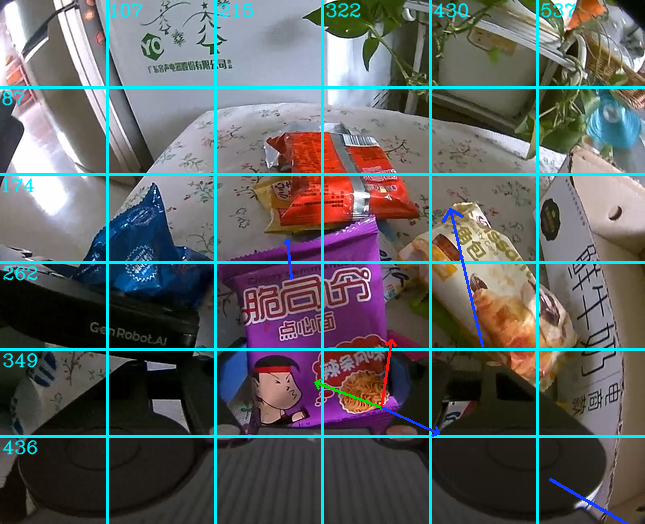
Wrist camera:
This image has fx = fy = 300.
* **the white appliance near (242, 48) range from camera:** 310 mm.
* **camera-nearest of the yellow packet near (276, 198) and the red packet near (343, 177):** The red packet.
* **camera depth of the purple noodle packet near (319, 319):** 123 mm.
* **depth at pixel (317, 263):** 129 mm.
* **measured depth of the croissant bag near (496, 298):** 129 mm.
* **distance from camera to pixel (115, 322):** 91 mm.
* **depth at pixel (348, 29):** 208 mm.
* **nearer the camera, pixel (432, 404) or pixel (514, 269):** Pixel (432, 404).
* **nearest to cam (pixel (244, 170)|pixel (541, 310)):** Pixel (541, 310).
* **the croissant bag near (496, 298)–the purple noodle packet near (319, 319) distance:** 89 mm.
